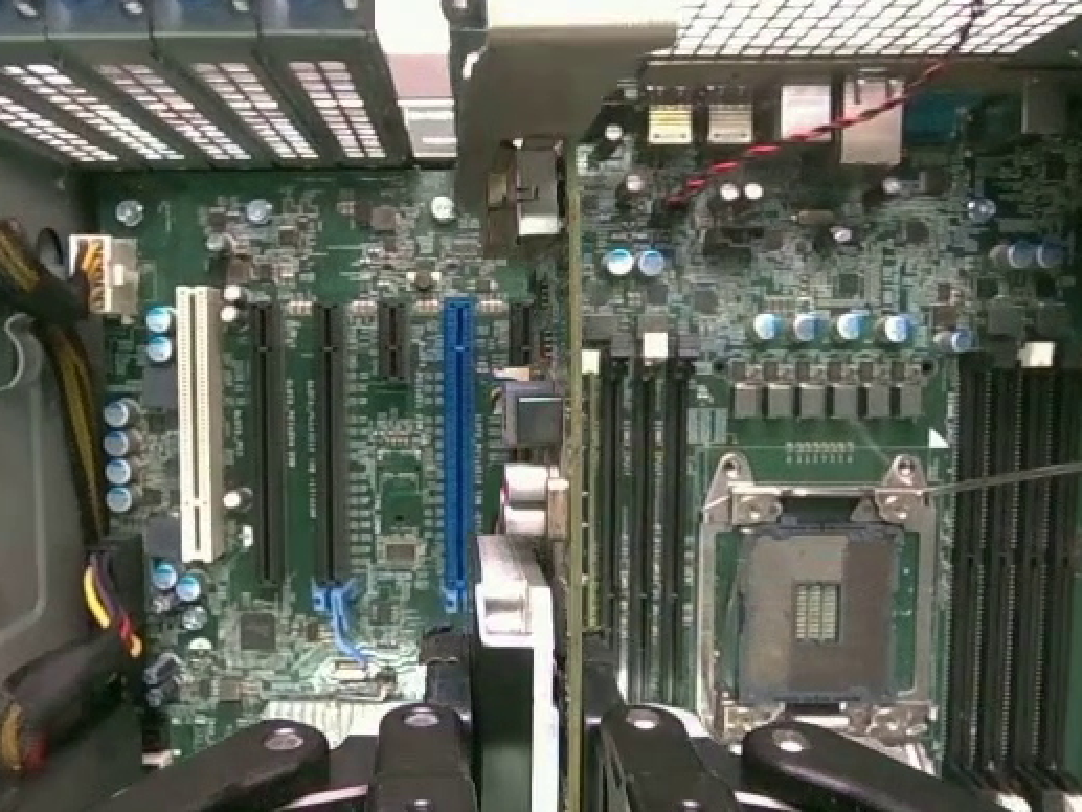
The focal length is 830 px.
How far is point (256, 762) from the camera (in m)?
0.10
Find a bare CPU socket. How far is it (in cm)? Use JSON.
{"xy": [819, 599], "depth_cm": 26.7}
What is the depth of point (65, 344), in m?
0.24
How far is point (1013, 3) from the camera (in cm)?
18.6
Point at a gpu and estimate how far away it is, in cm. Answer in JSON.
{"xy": [522, 607], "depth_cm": 12.9}
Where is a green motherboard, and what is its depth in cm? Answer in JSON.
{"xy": [363, 291], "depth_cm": 26.5}
